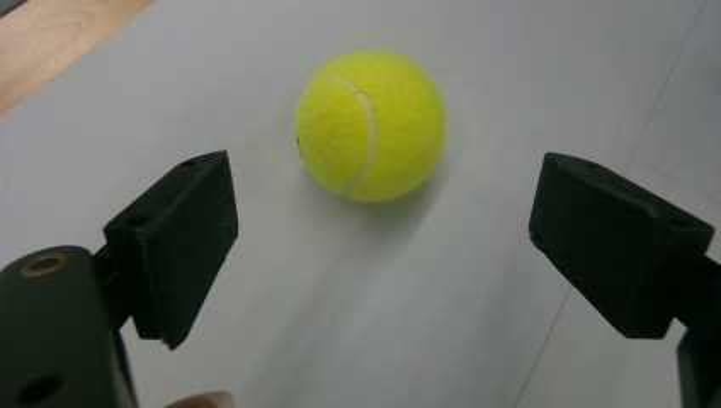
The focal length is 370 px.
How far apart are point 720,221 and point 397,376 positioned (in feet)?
0.610

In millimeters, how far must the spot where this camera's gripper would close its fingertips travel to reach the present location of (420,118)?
50

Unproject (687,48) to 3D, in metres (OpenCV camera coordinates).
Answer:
(0.212, -0.101, 0.237)

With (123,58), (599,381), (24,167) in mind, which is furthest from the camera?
(123,58)

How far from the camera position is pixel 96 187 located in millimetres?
190

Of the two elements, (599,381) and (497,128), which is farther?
(497,128)

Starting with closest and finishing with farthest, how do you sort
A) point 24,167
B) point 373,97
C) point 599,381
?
point 373,97, point 599,381, point 24,167

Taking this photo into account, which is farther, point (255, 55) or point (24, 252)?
point (255, 55)

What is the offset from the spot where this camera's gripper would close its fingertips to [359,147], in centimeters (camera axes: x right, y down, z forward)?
(-0.5, -1.7, 3.3)

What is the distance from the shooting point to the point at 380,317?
0.166 m

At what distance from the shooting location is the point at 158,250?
0.068 m

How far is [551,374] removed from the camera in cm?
15.9

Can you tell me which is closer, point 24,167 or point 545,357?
point 545,357

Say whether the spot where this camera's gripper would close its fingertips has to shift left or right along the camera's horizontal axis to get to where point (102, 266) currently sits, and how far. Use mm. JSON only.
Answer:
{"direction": "left", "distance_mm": 53}

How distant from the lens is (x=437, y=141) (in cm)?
15.4

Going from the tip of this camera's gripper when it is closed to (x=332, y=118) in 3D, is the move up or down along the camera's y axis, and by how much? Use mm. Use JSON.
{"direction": "up", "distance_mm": 28}

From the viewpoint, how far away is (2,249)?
0.177 meters

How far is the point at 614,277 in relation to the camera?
0.075 m

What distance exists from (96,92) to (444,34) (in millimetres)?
215

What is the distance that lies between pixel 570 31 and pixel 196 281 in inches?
10.68

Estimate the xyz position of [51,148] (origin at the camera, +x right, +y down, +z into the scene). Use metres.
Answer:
(-0.168, -0.030, 0.200)

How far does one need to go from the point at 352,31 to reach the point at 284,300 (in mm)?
171

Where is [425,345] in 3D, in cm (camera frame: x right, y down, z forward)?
(2.9, 6.2, 16.2)

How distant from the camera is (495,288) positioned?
0.567 feet

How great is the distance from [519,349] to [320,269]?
96 mm

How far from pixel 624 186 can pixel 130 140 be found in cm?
22.3

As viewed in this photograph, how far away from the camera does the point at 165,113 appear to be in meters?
0.209
